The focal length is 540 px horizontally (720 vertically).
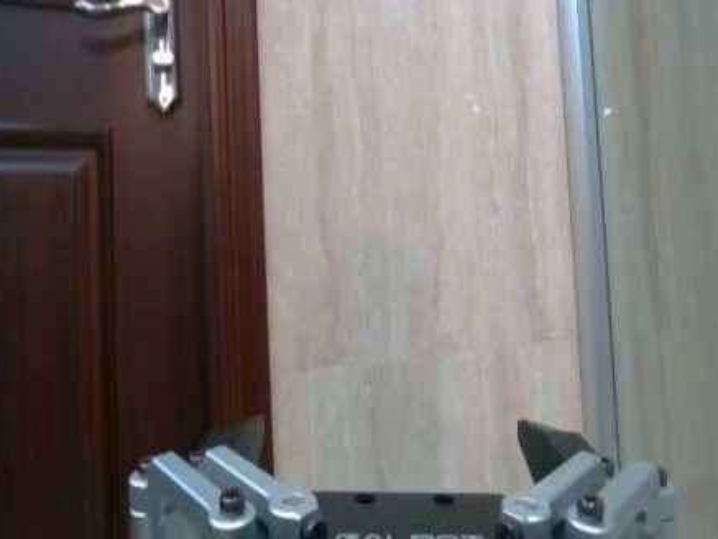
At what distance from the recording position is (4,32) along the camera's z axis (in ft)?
2.266

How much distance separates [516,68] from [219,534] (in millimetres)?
794

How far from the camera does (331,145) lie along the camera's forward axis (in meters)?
0.722

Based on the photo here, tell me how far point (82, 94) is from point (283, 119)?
271mm

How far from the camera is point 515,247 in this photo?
80.3 cm

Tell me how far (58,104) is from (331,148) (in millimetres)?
362

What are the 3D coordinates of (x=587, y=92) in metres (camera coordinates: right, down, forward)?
(0.355, -0.206, 0.825)

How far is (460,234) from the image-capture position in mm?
775

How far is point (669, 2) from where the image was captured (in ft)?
3.047

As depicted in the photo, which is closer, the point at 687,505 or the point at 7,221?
the point at 7,221

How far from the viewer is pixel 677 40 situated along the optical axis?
0.931 meters

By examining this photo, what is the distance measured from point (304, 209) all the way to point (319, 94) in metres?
0.119

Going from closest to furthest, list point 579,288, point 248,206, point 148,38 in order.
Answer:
point 248,206, point 148,38, point 579,288

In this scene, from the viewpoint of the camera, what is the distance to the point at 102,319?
71.7 centimetres

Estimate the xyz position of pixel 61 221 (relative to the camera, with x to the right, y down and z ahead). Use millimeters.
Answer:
(-389, -48, 707)

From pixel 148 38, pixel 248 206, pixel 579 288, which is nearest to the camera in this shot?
pixel 248 206

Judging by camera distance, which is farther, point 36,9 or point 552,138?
point 552,138

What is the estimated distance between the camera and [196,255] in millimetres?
750

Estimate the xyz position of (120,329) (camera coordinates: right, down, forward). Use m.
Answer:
(-0.318, 0.060, 0.722)

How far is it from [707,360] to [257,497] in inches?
39.16

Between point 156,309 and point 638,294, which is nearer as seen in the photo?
point 156,309

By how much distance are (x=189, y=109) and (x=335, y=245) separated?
0.254 metres

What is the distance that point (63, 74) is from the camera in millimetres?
711
